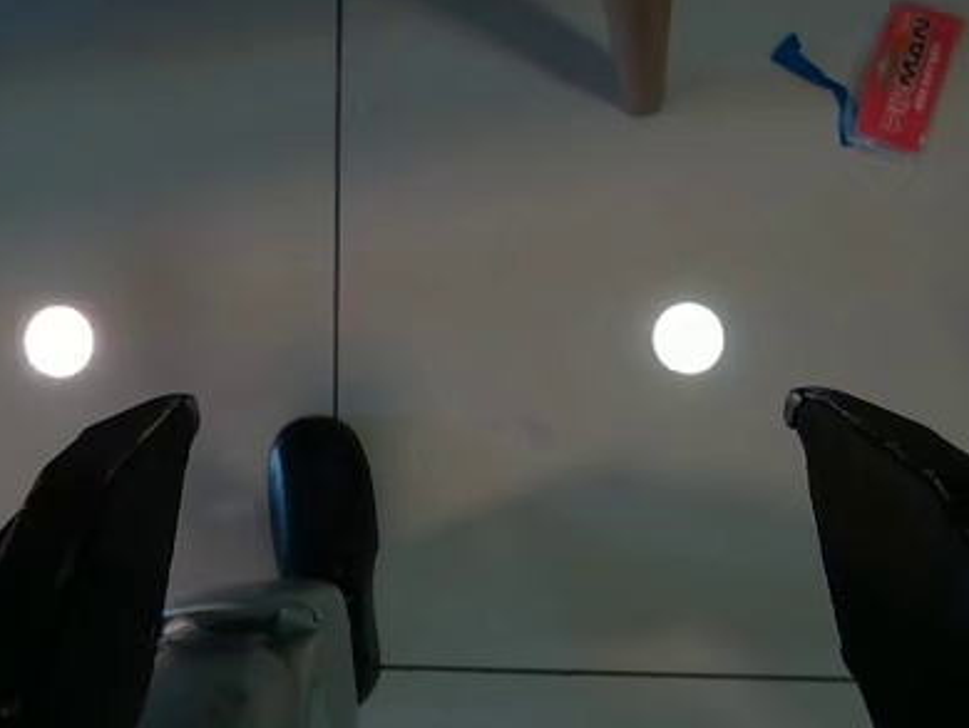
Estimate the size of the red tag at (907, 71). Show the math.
Actual span ≈ 9.7 cm
Edge pixels: (883, 144), (929, 7)
Apparent span = √((929 - 883)² + (144 - 7)²) = 145 px
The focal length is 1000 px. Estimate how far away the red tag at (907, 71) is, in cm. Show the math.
Depth = focal length · actual span / apparent span = 1000 · 9.7 / 145 = 66.9 cm
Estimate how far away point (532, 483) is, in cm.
67.4
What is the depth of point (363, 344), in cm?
69.0
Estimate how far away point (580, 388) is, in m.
0.67
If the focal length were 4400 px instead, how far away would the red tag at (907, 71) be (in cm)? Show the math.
Depth = focal length · actual span / apparent span = 4400 · 9.7 / 145 = 294.3 cm
